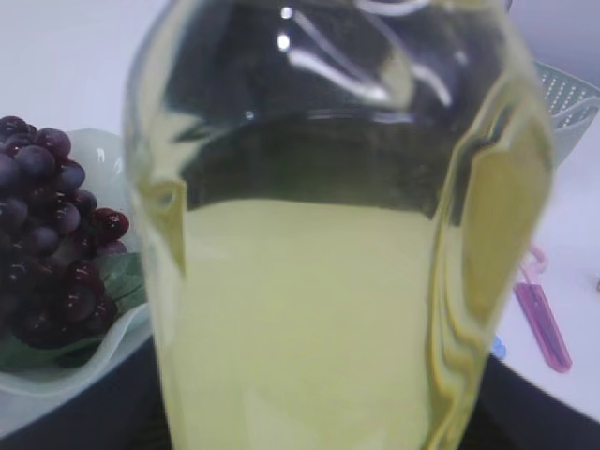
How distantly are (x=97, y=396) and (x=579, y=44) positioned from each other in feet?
2.832

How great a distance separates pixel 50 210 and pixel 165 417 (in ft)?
0.661

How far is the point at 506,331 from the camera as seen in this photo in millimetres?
300

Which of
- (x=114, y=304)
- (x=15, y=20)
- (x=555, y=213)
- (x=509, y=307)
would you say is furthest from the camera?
(x=15, y=20)

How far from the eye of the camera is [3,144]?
24.7cm

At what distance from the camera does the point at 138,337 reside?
9.44 inches

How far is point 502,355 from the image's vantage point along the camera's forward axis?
282mm

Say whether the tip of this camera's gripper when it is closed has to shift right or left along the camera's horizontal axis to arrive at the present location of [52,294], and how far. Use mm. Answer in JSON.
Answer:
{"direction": "left", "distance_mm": 125}

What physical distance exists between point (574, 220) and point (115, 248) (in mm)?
368

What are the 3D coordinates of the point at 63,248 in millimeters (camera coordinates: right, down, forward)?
(-128, 21, 252)

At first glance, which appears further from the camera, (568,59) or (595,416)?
(568,59)

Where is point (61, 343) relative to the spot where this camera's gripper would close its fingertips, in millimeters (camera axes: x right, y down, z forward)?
(-121, 35, 111)

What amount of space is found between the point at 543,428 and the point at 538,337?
26.3 cm

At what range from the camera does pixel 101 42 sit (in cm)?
57.2

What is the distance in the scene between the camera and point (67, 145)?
25.4 cm

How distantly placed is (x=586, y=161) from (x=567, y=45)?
357 mm

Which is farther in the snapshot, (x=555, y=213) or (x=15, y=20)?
(x=15, y=20)

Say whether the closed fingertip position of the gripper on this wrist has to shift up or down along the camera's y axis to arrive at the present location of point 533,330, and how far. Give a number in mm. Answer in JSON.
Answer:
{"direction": "down", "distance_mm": 46}

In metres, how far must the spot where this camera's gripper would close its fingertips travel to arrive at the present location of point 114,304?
0.170

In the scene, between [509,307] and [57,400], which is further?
[509,307]

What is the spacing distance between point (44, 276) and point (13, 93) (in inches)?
12.01

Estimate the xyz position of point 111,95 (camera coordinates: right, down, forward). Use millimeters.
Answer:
(-192, -116, 473)

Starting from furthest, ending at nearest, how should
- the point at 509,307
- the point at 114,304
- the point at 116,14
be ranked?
the point at 116,14 > the point at 509,307 > the point at 114,304

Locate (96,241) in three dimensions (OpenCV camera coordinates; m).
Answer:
(-0.124, 0.019, 0.281)

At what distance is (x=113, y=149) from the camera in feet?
1.034

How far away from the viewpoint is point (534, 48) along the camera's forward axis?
0.775 m

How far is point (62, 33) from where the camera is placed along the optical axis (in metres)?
0.577
